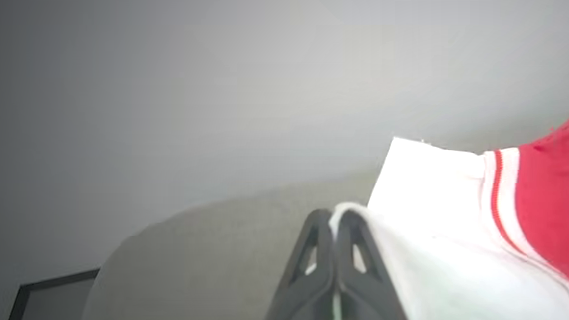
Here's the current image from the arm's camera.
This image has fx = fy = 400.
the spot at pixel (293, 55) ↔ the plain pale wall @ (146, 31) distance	0.16 metres
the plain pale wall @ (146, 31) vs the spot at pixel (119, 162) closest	the plain pale wall @ (146, 31)
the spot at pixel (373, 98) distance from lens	0.53 metres
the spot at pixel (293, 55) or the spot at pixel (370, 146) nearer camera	the spot at pixel (293, 55)
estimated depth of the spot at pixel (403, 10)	0.44 metres
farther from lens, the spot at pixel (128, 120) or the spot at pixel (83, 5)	the spot at pixel (128, 120)
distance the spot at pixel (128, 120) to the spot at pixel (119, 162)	0.08 metres
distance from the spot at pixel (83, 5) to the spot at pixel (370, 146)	0.39 metres
